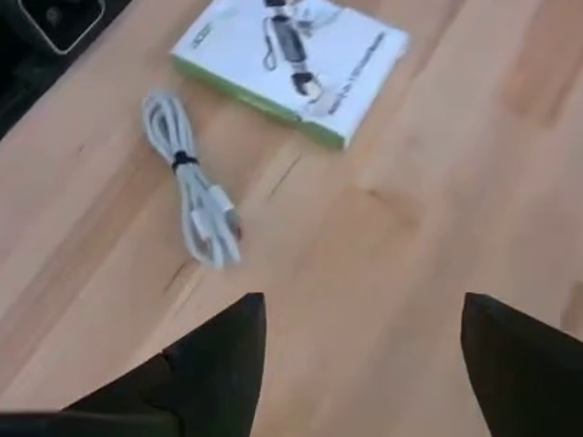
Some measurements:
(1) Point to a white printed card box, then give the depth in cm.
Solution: (290, 55), 27 cm
